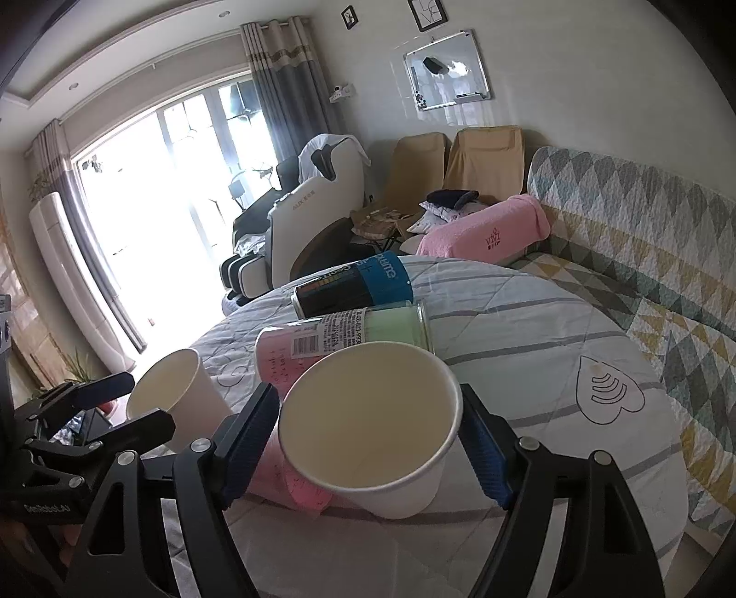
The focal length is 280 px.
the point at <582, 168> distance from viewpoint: 72 centimetres
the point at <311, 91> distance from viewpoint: 194 centimetres
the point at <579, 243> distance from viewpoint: 81 centimetres
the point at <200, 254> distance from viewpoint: 231 centimetres
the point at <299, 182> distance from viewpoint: 201 centimetres
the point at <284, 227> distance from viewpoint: 149 centimetres
